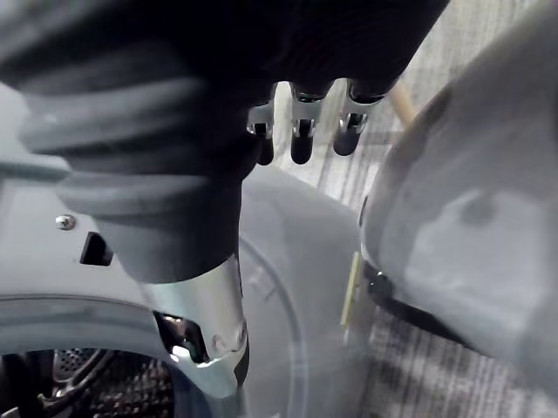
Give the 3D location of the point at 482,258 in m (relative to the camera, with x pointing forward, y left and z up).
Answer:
(0.093, -0.075, -0.014)

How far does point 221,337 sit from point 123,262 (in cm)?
3.4

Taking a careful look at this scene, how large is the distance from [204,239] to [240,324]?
0.034m

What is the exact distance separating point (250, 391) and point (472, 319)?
181mm

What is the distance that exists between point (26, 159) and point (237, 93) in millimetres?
160

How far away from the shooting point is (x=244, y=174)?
0.063 metres

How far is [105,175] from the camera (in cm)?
5.3

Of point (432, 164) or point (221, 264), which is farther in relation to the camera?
point (432, 164)

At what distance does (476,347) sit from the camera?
0.132m

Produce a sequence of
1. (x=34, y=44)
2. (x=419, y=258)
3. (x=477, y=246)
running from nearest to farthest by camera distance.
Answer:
(x=34, y=44)
(x=477, y=246)
(x=419, y=258)

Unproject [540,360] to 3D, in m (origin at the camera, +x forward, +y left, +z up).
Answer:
(0.109, -0.115, -0.061)

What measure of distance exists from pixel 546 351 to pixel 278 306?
17.8 centimetres

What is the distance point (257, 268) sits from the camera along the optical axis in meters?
0.238

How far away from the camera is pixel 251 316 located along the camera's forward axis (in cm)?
23.4

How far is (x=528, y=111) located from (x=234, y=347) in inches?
4.24

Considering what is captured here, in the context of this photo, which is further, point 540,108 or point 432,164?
point 432,164

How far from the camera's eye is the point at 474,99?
8.5 cm

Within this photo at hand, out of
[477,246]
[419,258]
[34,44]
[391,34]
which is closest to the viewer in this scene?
[34,44]

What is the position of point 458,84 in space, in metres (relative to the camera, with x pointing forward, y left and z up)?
(0.094, -0.067, 0.049)

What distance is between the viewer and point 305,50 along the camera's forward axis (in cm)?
6.2

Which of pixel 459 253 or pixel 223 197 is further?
pixel 459 253

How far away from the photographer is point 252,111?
0.428ft

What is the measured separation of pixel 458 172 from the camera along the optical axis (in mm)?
89
